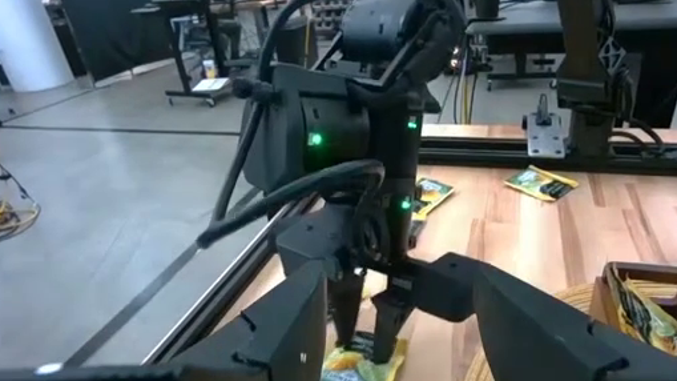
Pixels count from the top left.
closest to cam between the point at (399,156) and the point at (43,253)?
the point at (399,156)
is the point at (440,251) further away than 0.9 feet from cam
yes
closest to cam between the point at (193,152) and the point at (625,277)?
the point at (625,277)
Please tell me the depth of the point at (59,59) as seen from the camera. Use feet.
17.9 feet
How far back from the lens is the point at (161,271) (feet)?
6.7 feet
